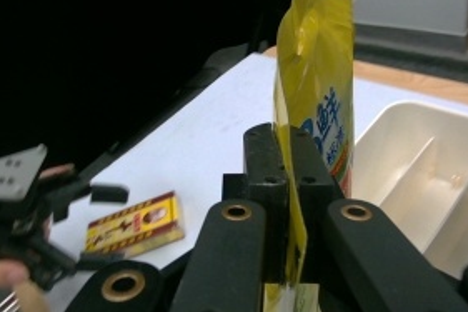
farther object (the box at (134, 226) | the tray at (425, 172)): The box.
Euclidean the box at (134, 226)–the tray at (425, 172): 32.6 cm.
